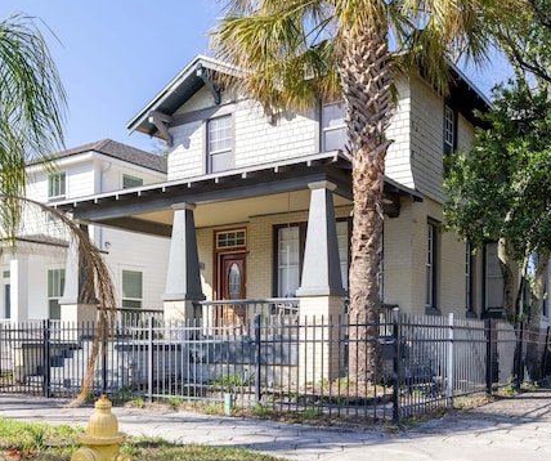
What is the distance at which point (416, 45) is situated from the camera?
1225 cm

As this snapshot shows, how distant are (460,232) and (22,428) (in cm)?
1011

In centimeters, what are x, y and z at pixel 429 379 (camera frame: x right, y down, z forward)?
(264, 255, 1126)

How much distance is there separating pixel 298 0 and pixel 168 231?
795cm

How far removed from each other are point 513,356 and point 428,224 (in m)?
3.52

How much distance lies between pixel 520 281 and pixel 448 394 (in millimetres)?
6618

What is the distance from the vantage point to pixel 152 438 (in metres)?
7.56

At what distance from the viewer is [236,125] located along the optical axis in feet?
55.3

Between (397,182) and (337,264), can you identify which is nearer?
(337,264)

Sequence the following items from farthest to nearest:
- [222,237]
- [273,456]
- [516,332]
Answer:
[222,237] → [516,332] → [273,456]

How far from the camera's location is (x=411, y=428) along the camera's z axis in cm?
880

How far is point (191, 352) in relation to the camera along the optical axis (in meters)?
12.7

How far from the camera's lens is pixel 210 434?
8.24 metres

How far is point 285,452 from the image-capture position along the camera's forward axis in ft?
23.6

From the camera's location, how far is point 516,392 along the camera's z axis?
13.8m

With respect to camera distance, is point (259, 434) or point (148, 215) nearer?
point (259, 434)

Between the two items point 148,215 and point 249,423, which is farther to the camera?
point 148,215

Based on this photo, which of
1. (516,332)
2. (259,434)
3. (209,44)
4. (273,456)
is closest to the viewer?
(273,456)

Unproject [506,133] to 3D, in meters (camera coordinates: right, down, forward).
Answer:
(4.93, -2.07, 14.10)

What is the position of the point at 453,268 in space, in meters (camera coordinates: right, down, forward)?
(4.62, 0.99, 17.07)

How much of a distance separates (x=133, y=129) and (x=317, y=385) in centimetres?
1024

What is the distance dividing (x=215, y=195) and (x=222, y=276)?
14.7 ft

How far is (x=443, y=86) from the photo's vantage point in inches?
529
